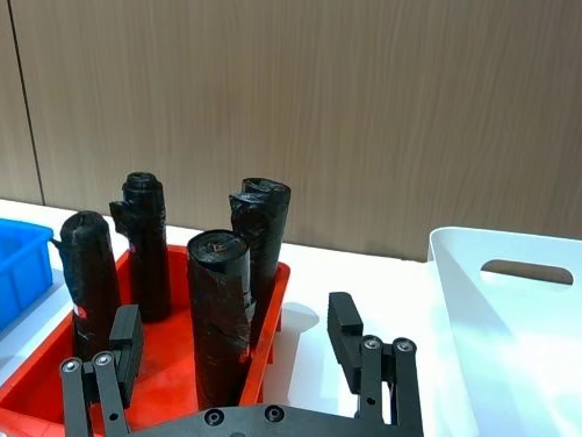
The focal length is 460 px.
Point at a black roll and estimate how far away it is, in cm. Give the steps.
Position in the image: (85, 252)
Edge pixels: (68, 288), (116, 279)
Span in pixels = √((116 - 68)² + (288 - 279)²) = 49 px
Actual span ≈ 3.8 cm
Distance from the camera = focal length × actual span / span in pixels = 460 × 3.8 / 49 = 35.7 cm
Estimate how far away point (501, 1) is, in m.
0.469
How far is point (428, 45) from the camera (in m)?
0.506
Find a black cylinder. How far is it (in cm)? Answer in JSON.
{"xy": [139, 214], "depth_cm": 44.1}
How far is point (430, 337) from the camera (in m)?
0.408
